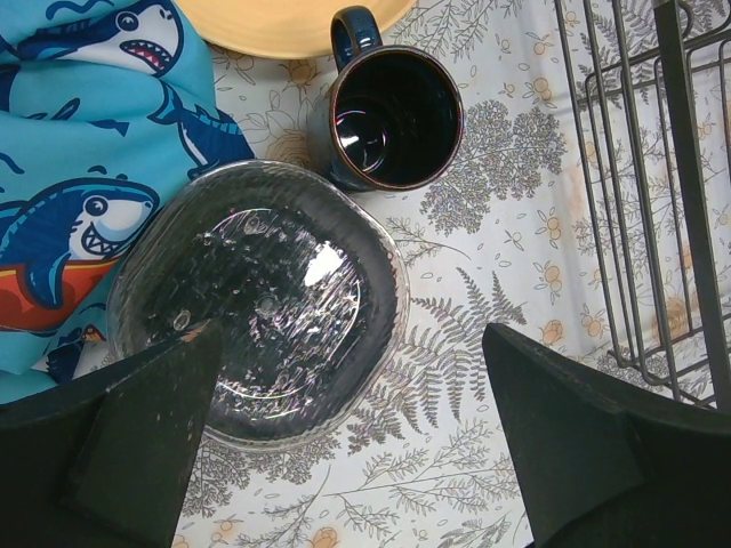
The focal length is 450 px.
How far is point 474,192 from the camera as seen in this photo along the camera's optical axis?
301 millimetres

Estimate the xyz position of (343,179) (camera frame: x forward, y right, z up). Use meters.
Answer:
(0.226, -0.007, 0.050)

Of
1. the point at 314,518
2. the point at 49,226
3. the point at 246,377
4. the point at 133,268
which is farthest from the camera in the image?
the point at 314,518

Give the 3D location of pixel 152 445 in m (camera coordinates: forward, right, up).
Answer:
(0.100, -0.046, -0.038)

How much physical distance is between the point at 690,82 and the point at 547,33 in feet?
0.43

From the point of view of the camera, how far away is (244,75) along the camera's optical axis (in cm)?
25.3

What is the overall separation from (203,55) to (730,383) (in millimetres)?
315

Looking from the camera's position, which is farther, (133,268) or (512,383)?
(133,268)

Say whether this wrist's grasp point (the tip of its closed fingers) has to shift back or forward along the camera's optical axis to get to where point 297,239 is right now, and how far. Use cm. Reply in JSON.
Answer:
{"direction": "forward", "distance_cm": 9.4}

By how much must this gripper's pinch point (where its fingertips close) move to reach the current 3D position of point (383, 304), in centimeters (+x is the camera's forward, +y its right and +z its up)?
(10.9, 1.7, 0.3)

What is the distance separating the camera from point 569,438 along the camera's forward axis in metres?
0.09

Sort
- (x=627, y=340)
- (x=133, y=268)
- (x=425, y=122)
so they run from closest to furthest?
1. (x=133, y=268)
2. (x=425, y=122)
3. (x=627, y=340)

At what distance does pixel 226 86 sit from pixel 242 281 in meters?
0.11

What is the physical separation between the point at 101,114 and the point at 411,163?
0.15 m

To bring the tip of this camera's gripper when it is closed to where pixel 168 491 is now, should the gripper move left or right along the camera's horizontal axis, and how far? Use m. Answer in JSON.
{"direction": "left", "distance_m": 0.045}

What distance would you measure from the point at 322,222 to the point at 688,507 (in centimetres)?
20.0

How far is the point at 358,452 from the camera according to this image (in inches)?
11.83

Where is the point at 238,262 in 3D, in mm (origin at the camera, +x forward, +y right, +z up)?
(239, -63, 9)

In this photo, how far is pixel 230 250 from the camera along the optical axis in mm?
235

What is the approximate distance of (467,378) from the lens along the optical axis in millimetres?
317

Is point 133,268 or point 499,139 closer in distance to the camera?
point 133,268

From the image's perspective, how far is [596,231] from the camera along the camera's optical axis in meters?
0.33

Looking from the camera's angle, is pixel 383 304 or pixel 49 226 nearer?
pixel 49 226

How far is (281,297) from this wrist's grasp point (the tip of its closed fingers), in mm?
109

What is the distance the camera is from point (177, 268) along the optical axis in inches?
8.79

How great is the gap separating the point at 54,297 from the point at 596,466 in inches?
7.89

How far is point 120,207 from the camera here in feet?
0.63
